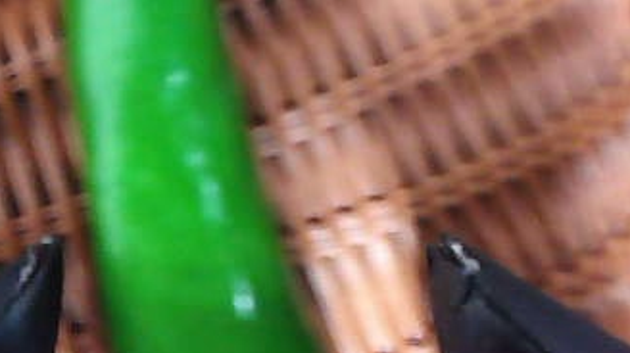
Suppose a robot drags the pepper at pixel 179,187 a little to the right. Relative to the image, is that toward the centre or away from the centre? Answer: toward the centre
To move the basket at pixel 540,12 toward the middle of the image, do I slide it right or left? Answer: left
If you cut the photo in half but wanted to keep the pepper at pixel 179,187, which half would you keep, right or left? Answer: left
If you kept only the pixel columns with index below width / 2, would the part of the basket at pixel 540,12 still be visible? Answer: no
